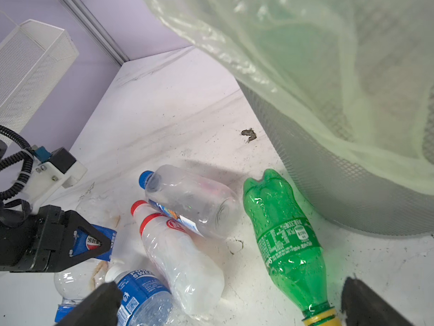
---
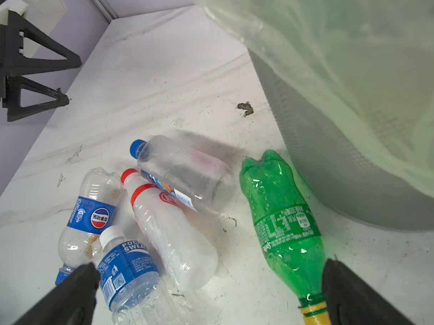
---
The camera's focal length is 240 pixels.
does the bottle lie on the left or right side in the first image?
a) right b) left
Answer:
a
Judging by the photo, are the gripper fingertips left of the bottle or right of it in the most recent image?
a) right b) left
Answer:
b
